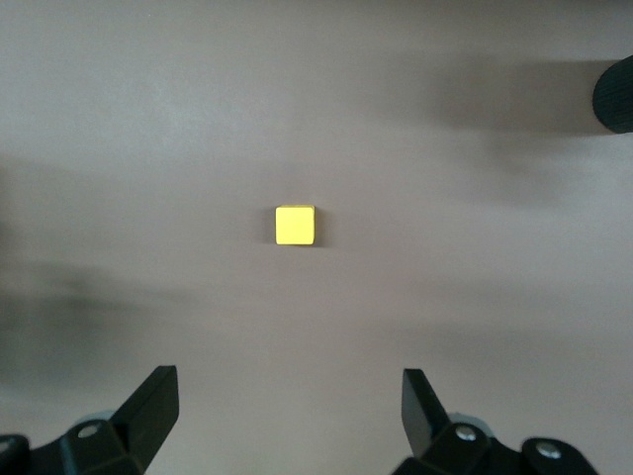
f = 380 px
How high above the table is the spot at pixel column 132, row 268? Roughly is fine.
Its height is 0mm.
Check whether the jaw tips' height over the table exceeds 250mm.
Yes.
